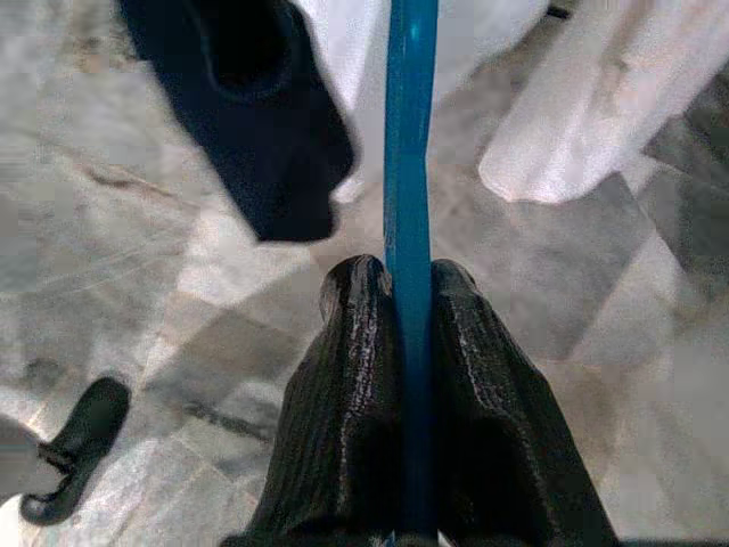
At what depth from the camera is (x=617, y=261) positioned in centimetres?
79.4

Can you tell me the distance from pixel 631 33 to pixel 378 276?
1.891ft

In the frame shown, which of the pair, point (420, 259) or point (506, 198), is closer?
point (420, 259)

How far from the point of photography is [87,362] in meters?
0.654

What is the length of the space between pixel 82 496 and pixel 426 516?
69.1 cm

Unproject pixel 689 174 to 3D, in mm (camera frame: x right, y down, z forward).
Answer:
(611, -181, 866)

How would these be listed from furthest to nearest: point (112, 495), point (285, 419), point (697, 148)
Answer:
point (697, 148), point (112, 495), point (285, 419)

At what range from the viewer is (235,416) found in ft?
2.100

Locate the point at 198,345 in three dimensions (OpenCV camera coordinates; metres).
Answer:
(-0.243, 0.109, 0.669)

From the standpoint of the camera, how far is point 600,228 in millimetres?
810

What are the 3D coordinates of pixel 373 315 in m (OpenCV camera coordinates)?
(0.001, 0.007, 0.072)

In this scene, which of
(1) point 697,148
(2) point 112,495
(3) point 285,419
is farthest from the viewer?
(1) point 697,148

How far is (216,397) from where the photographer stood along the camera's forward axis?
0.647 metres

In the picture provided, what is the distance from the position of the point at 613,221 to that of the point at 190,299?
0.727m

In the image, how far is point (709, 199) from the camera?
0.853 m

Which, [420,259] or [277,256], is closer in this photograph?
[420,259]

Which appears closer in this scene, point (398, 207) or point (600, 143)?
point (398, 207)

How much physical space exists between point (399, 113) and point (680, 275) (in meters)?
0.901

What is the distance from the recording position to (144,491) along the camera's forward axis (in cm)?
60.1

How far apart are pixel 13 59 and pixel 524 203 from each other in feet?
3.172

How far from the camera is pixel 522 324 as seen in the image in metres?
0.731

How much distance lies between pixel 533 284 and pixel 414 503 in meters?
0.742

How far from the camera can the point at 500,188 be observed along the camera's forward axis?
79.7 centimetres
